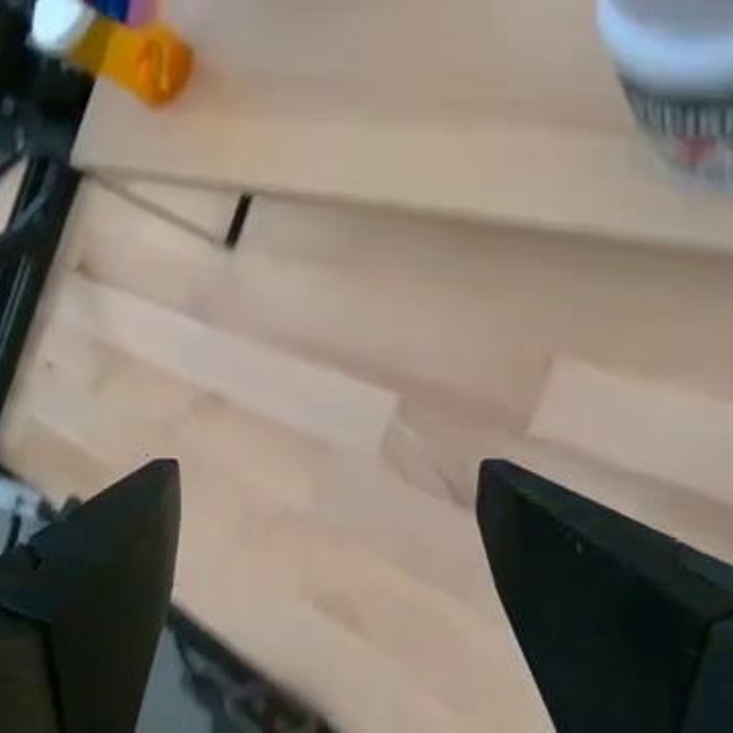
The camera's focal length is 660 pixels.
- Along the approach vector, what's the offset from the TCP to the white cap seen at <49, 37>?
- 23.6 centimeters
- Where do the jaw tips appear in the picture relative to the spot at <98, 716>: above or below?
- Above
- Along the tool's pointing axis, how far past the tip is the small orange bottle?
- 25.7 centimeters
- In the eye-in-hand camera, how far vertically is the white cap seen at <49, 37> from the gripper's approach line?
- Up: 9.3 centimeters
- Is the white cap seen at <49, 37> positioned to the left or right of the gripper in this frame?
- Left
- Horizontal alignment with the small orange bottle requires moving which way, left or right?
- Left
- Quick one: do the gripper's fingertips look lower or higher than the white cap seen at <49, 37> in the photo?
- Lower
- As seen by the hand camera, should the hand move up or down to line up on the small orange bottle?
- Up
